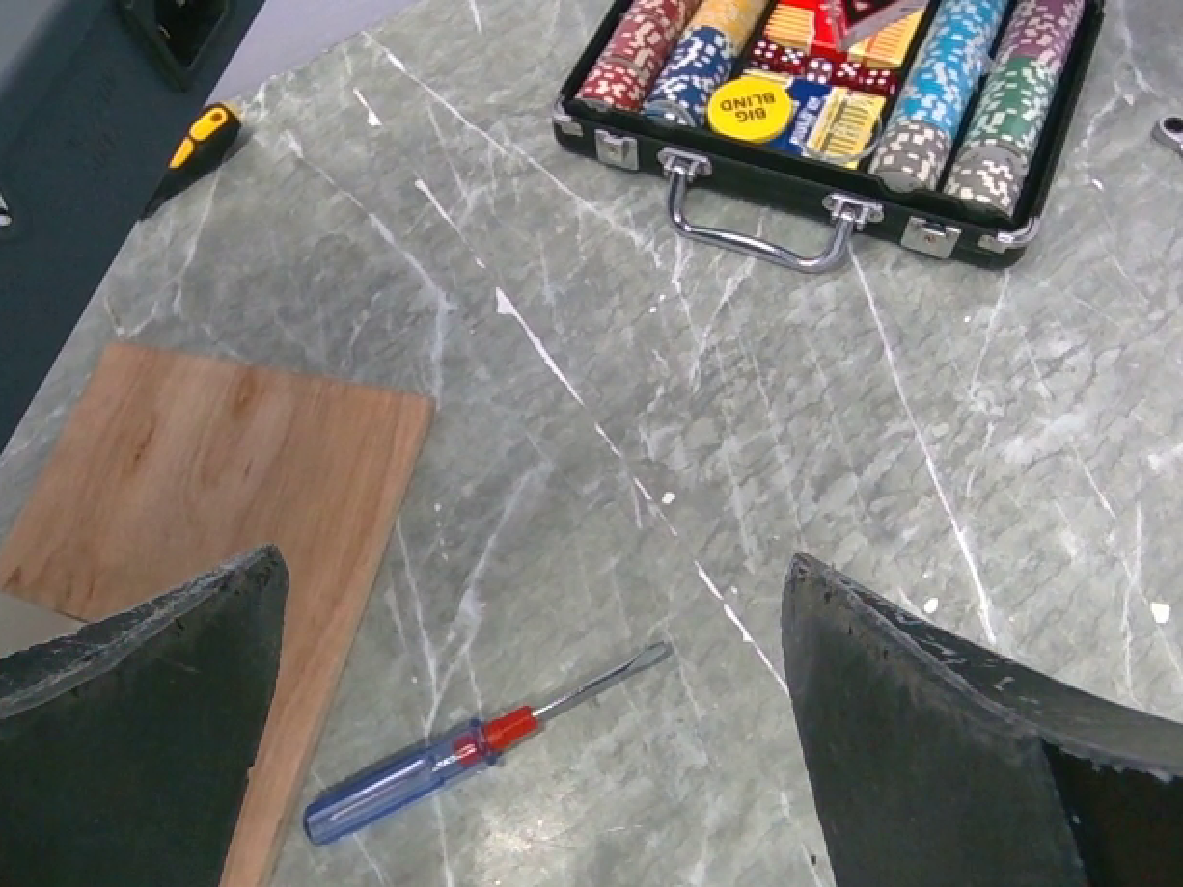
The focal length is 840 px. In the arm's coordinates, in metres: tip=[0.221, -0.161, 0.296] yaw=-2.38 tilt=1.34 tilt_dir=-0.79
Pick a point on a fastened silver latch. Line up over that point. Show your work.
Fastened silver latch: pixel (618, 145)
Spot straight below the gripper: (613, 760)
Offset right in the picture: about 0.011 m
Offset up in the picture: about 0.358 m
Picture right, in the arm's axes = (cos(yaw), sin(yaw)) = (cos(-2.38), sin(-2.38)) = (-0.724, -0.690)
Picture up, in the arm's axes = (-sin(yaw), cos(yaw)) = (0.690, -0.724)
Move = offset right * picture right + offset up * picture up = 0.011 * (-0.724, -0.690) + 0.358 * (0.690, -0.724) = (0.239, -0.267) m
Target = tip + move = (0.221, -0.161) + (0.239, -0.267) = (0.460, -0.428) m
Length of the move = sqrt(0.239^2 + (-0.267)^2) = 0.358 m
Lined up to begin with (within 0.02 m)? 0.358 >= 0.02, so no
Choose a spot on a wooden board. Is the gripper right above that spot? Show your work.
Wooden board: pixel (219, 457)
Spot straight below the gripper: (613, 760)
Offset right in the picture: about -0.226 m
Offset up in the picture: about 0.167 m
Picture right, in the arm's axes = (cos(yaw), sin(yaw)) = (cos(-2.38), sin(-2.38)) = (-0.724, -0.690)
Picture up, in the arm's axes = (-sin(yaw), cos(yaw)) = (0.690, -0.724)
Move = offset right * picture right + offset up * picture up = -0.226 * (-0.724, -0.690) + 0.167 * (0.690, -0.724) = (0.279, 0.035) m
Target = tip + move = (0.221, -0.161) + (0.279, 0.035) = (0.500, -0.126) m
Length of the move = sqrt(0.279^2 + 0.035^2) = 0.281 m
Lined up (within 0.02 m)? 0.281 >= 0.02, so no
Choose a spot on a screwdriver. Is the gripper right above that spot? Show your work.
Screwdriver: pixel (435, 762)
Spot straight below the gripper: (613, 760)
Offset right in the picture: about -0.085 m
Offset up in the picture: about -0.002 m
Picture right, in the arm's axes = (cos(yaw), sin(yaw)) = (cos(-2.38), sin(-2.38)) = (-0.724, -0.690)
Picture up, in the arm's axes = (-sin(yaw), cos(yaw)) = (0.690, -0.724)
Move = offset right * picture right + offset up * picture up = -0.085 * (-0.724, -0.690) + (-0.002) * (0.690, -0.724) = (0.060, 0.060) m
Target = tip + move = (0.221, -0.161) + (0.060, 0.060) = (0.281, -0.101) m
Length of the move = sqrt(0.060^2 + 0.060^2) = 0.085 m
Lined up (within 0.02 m)? 0.085 >= 0.02, so no
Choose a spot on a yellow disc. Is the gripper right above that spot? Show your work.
Yellow disc: pixel (747, 114)
Spot straight below the gripper: (613, 760)
Offset right in the picture: about 0.091 m
Offset up in the picture: about 0.365 m
Picture right, in the arm's axes = (cos(yaw), sin(yaw)) = (cos(-2.38), sin(-2.38)) = (-0.724, -0.690)
Picture up, in the arm's axes = (-sin(yaw), cos(yaw)) = (0.690, -0.724)
Move = offset right * picture right + offset up * picture up = 0.091 * (-0.724, -0.690) + 0.365 * (0.690, -0.724) = (0.186, -0.327) m
Target = tip + move = (0.221, -0.161) + (0.186, -0.327) = (0.407, -0.488) m
Length of the move = sqrt(0.186^2 + (-0.327)^2) = 0.376 m
Lined up (within 0.02 m)? 0.376 >= 0.02, so no
